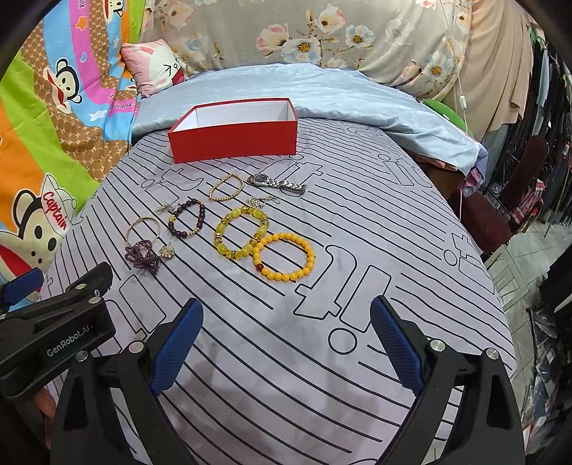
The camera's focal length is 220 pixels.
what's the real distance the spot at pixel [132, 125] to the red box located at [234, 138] ~40.1 centimeters.
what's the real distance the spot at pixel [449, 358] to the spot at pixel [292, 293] ~16.1 centimeters.
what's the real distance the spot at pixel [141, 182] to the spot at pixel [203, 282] ~25.5 centimeters.
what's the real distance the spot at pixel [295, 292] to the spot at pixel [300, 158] ~25.0 centimeters.
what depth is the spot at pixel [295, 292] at ~20.8 centimeters.
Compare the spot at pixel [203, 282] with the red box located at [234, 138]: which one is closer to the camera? The spot at pixel [203, 282].
